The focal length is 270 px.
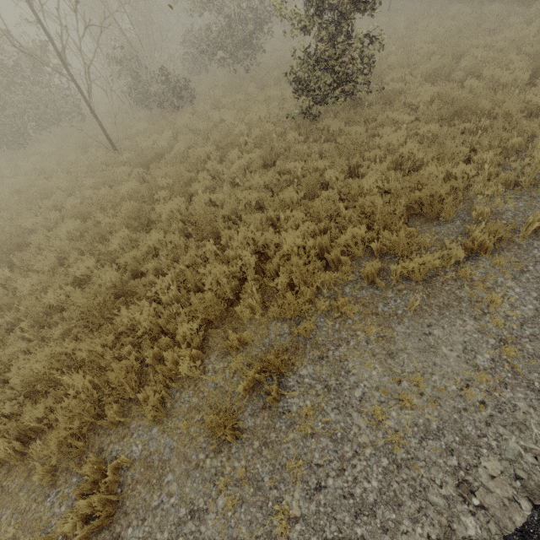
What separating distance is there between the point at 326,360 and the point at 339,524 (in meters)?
1.62

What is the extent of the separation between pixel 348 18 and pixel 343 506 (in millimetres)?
9446

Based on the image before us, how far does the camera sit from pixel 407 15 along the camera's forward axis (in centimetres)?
1600

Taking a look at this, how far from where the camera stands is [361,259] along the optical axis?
15.7ft

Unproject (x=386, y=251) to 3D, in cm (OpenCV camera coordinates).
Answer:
(205, -33, 474)

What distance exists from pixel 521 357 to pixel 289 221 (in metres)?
4.16

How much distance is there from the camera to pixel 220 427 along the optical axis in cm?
332

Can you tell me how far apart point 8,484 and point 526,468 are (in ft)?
19.7

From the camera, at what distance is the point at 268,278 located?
199 inches

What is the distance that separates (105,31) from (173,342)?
1853cm

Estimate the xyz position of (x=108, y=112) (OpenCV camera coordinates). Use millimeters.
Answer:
(-9977, -9717, 16672)

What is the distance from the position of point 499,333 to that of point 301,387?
2594 millimetres

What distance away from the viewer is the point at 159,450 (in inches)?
134

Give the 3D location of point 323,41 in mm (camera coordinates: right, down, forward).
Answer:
(1427, -6079, 7191)

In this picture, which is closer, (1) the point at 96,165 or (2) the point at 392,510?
(2) the point at 392,510

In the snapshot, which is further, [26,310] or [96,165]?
[96,165]

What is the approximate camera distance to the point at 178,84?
13000 millimetres

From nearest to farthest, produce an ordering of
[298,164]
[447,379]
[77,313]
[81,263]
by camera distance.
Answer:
[447,379]
[77,313]
[81,263]
[298,164]

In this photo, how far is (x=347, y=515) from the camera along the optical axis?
2.62m

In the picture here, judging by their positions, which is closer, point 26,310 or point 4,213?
point 26,310

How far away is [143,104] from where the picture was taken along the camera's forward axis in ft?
48.9

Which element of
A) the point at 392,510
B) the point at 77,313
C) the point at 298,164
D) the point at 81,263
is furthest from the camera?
the point at 298,164

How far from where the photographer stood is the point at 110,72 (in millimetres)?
15227
